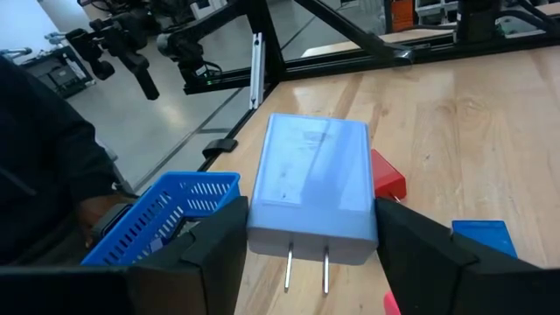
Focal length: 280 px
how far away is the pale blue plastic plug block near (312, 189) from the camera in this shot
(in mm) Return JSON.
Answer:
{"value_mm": 100}
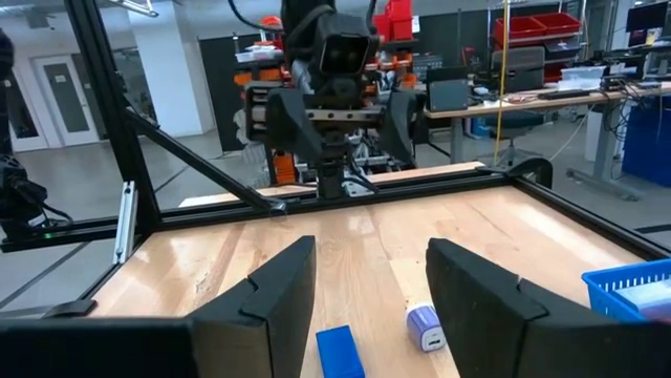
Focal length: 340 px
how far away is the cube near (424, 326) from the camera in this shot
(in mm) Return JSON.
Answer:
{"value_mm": 316}
